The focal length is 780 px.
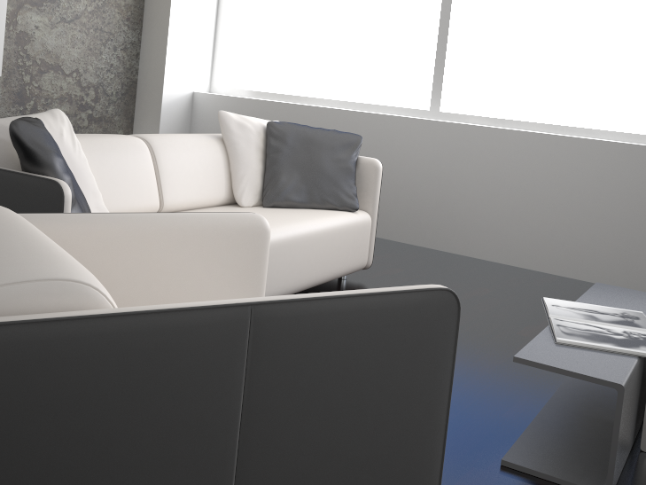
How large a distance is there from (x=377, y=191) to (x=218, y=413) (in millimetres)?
3020

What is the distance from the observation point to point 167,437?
3.99 feet

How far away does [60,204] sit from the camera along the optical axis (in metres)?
2.28

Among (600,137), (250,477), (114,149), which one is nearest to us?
(250,477)

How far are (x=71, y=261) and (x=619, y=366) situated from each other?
5.34ft

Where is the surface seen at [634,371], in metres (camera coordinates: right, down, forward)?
(0.89, 0.36, 2.28)

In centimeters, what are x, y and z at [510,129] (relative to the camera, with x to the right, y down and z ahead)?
(123, -74, 504)

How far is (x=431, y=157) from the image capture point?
5.28 metres

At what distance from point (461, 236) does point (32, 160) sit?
3.41 metres

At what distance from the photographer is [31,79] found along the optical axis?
5.29 m

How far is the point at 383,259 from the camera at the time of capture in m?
4.86

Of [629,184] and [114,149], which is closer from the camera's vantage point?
[114,149]

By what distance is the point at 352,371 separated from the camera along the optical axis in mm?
1393

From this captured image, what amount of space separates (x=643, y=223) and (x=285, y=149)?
2.19 meters

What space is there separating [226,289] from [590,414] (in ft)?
4.59

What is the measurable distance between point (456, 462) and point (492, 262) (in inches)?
115

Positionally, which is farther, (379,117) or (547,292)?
(379,117)

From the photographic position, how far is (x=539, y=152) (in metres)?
4.89

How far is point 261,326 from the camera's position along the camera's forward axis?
1272 mm

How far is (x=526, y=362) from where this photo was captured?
224 centimetres

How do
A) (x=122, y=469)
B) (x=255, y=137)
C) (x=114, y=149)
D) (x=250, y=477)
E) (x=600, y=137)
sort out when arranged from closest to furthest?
(x=122, y=469), (x=250, y=477), (x=114, y=149), (x=255, y=137), (x=600, y=137)

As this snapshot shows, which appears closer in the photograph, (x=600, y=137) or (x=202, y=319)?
(x=202, y=319)

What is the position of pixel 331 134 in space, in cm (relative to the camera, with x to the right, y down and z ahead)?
(5, -58, 420)
